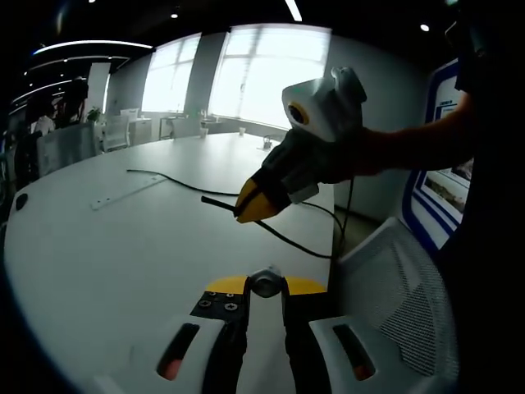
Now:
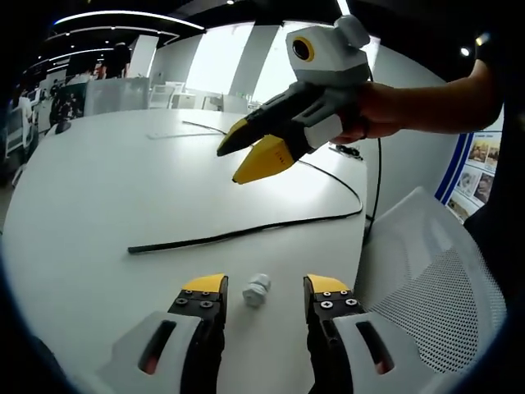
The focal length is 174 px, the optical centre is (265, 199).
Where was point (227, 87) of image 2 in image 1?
[181, 105]
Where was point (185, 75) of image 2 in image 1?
[140, 98]
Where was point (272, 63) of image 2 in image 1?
[223, 73]
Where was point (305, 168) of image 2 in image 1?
hidden
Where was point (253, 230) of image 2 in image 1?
hidden
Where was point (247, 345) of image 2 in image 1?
out of view
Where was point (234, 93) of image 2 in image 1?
[188, 111]
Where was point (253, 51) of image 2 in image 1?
[202, 63]
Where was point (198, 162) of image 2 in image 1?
[136, 240]
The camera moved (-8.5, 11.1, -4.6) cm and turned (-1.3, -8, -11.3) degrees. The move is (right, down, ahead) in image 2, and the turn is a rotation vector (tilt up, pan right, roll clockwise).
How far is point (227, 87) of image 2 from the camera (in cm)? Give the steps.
Same point in image 1: (181, 105)
Lens distortion: too large to triangulate
Depth by eye ≈ 319.1 cm
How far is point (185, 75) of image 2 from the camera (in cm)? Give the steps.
Same point in image 1: (140, 98)
Lens distortion: too large to triangulate
Depth by eye ≈ 372.1 cm
